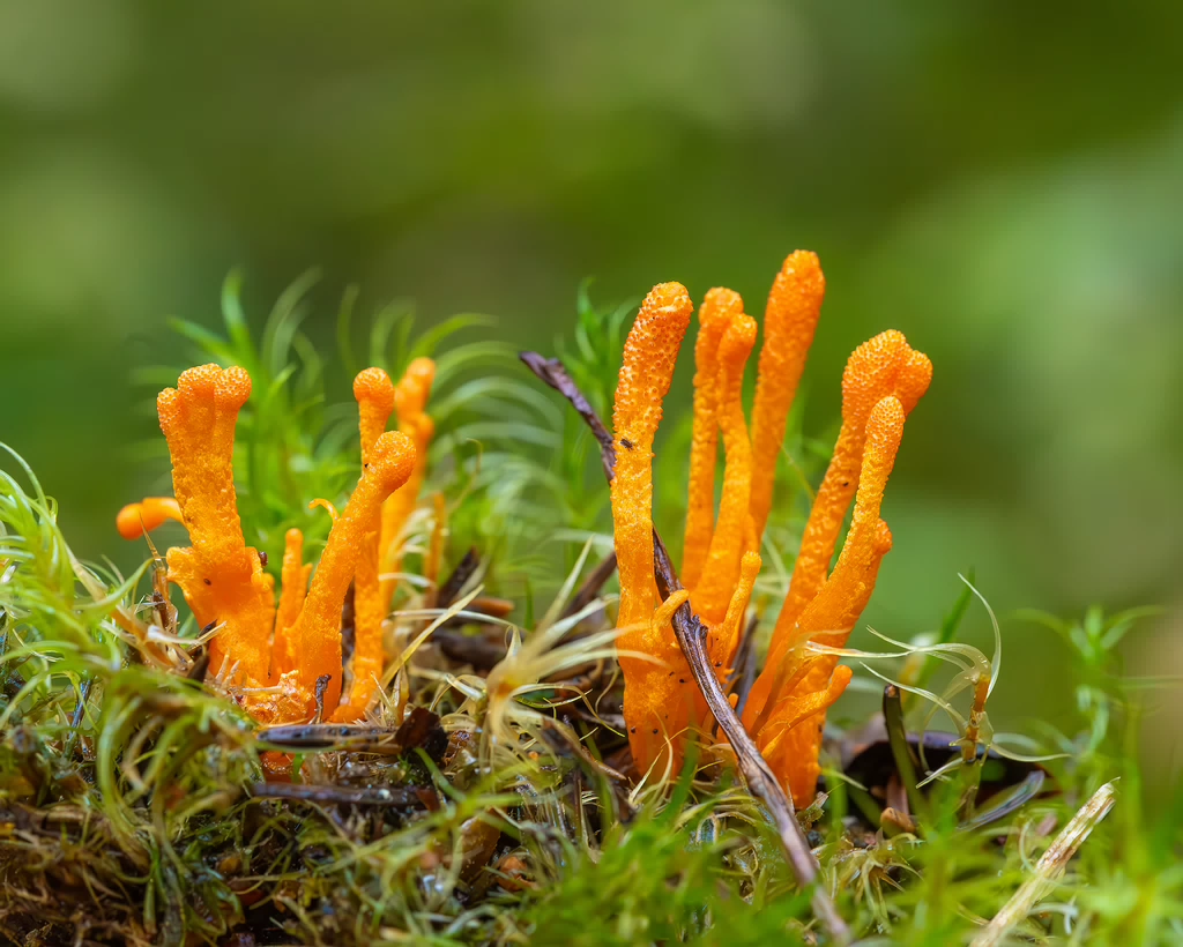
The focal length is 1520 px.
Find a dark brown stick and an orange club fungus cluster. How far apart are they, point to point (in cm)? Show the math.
Dark brown stick: at (704, 675), depth ≈ 9.3 cm
Orange club fungus cluster: at (749, 511), depth ≈ 10.3 cm
Difference across the image ≈ 1.0 cm
Depth difference = 10.3 - 9.3 = 1.0 cm
Straight-line distance = √(difference across the image² + depth difference²) = √(1.0² + 1.0²) = 1.4 cm
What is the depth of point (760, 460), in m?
0.104
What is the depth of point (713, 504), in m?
0.102
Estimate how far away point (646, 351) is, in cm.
9.3
